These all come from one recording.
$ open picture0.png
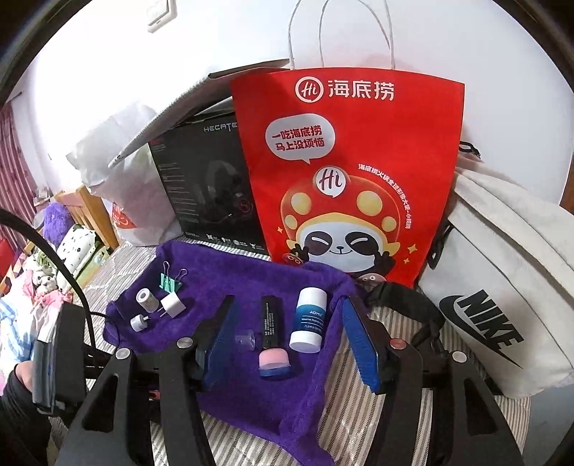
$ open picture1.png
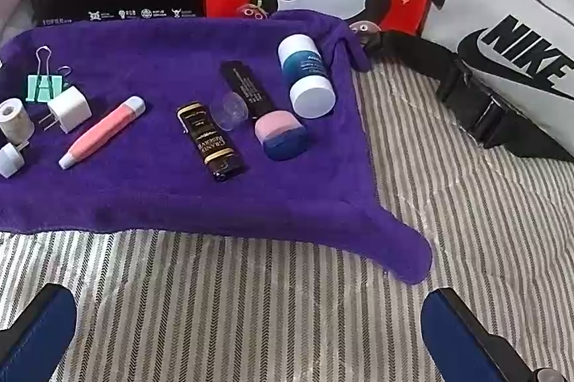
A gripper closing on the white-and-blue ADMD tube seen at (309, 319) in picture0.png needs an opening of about 3.4 centimetres.
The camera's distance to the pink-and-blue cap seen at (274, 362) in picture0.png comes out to 21.6 centimetres.
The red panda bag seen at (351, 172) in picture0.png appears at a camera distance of 20.9 centimetres.
